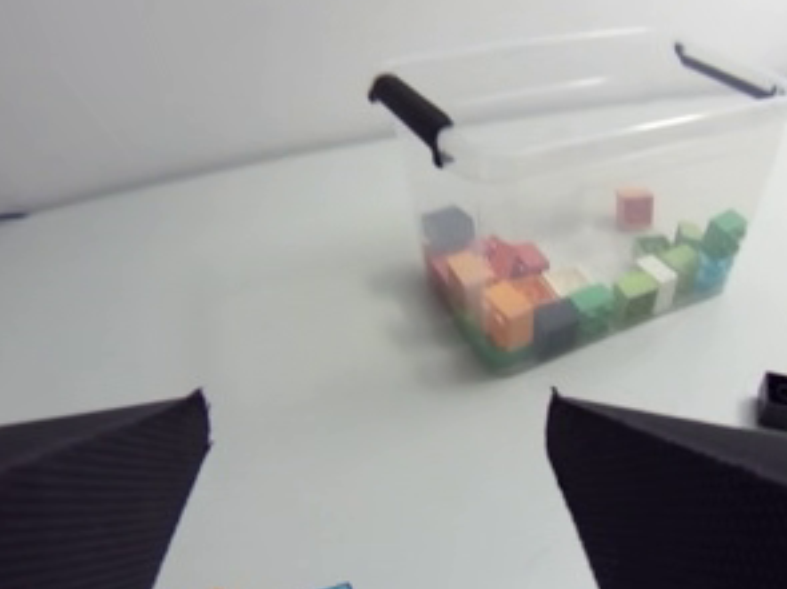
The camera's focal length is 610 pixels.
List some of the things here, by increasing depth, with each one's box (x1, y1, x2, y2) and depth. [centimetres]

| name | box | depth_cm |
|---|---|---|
| white toy brick | [542, 267, 592, 298] | 36.6 |
| orange toy brick | [483, 280, 534, 352] | 36.9 |
| orange toy brick | [446, 251, 494, 309] | 38.3 |
| green toy brick | [571, 283, 616, 341] | 39.3 |
| green toy brick | [702, 211, 747, 259] | 39.7 |
| green toy brick | [614, 269, 659, 325] | 39.9 |

